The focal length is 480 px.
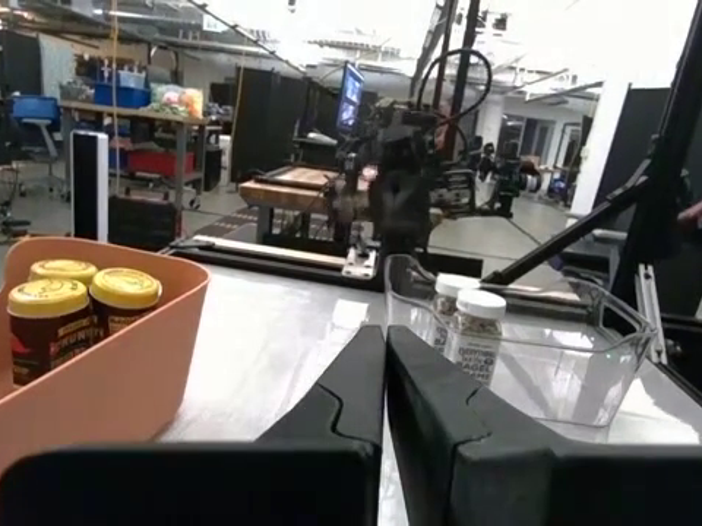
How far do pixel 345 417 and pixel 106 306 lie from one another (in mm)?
329

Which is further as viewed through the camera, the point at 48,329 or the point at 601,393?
the point at 601,393

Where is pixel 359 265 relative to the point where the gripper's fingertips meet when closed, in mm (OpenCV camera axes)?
(5, -16, 719)

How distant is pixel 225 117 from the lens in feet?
17.564

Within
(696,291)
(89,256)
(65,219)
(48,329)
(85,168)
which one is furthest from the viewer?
(65,219)

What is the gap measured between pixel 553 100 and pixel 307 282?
4.369 meters

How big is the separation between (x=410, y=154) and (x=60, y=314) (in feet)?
1.319

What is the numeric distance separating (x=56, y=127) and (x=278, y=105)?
7.524ft

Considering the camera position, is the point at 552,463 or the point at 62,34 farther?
the point at 62,34

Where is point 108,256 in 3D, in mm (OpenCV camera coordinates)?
(-215, -6, 416)

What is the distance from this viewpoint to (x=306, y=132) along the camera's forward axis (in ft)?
10.725

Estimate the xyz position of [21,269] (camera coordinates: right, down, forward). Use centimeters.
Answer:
(-28.2, 0.6, 39.8)

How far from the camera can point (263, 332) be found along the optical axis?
1.841ft

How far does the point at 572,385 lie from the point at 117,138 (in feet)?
16.278

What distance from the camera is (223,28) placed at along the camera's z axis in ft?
15.692

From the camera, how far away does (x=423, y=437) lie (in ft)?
0.240

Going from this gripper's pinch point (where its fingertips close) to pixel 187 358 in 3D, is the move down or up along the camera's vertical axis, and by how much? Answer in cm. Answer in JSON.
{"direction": "down", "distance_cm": 5.5}

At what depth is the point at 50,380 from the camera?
214 millimetres

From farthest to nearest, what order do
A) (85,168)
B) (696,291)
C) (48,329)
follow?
(696,291) → (85,168) → (48,329)

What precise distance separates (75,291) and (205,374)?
0.520 ft

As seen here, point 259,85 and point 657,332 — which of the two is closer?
point 657,332

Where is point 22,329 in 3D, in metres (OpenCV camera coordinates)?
(-0.220, 0.045, 0.311)

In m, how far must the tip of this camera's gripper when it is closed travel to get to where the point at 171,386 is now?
0.294

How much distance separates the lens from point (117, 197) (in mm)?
3456

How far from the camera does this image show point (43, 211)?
408.2 centimetres

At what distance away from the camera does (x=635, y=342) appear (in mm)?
432

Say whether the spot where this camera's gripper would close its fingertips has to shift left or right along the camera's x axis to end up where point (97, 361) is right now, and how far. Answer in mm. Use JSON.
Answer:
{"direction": "left", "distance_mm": 142}
